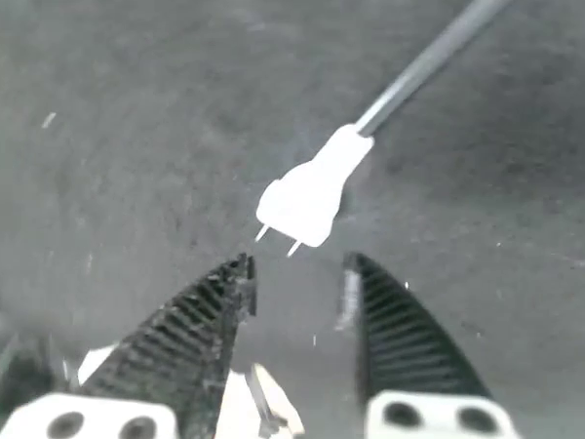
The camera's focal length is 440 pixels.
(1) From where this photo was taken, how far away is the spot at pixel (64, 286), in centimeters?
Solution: That's 21.8 cm.
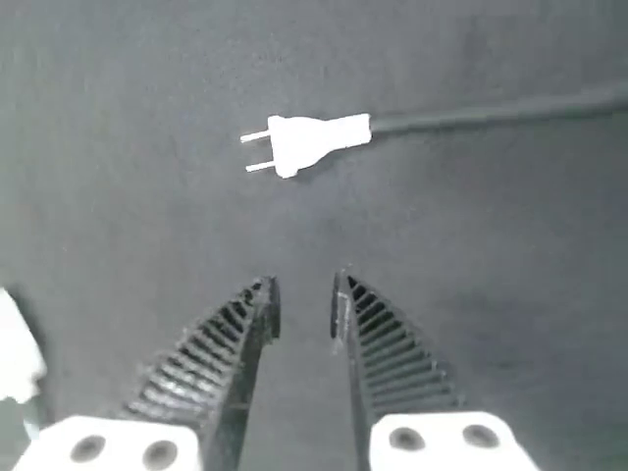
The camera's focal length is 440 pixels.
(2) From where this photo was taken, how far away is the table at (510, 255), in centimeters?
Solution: That's 15.8 cm.
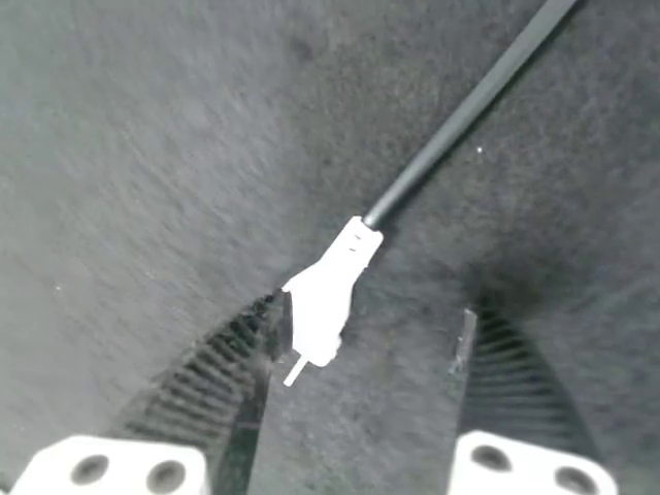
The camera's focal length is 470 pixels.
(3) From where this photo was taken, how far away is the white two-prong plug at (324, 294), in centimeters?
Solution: That's 12.7 cm.
